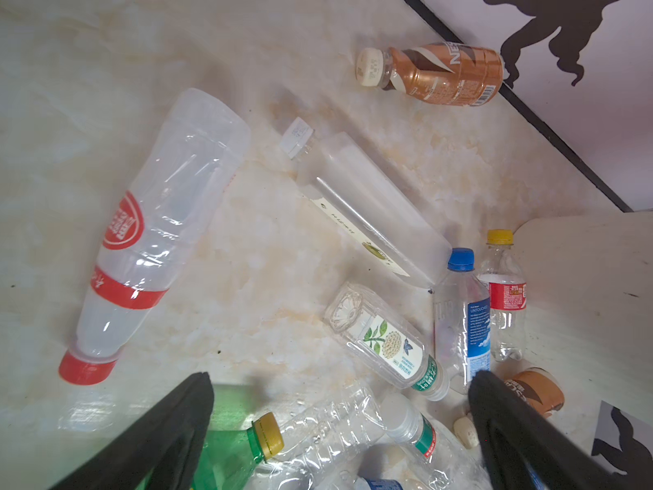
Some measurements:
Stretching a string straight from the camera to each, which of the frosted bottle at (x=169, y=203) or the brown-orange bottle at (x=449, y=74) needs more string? the brown-orange bottle
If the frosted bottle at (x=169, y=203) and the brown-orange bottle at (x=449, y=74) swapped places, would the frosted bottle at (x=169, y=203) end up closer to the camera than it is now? no
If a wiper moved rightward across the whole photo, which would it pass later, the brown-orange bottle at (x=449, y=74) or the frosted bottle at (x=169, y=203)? the brown-orange bottle
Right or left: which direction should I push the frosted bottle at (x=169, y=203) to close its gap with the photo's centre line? right
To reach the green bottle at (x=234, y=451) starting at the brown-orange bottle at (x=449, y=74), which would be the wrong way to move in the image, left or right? right
